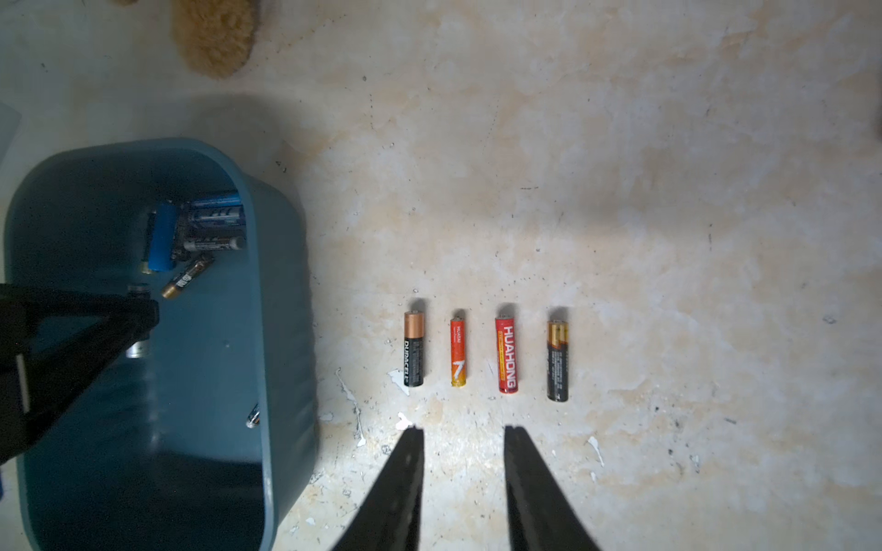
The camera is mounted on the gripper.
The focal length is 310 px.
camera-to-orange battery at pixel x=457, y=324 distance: 21cm
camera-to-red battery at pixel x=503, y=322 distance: 21cm
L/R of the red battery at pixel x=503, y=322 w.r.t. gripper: right
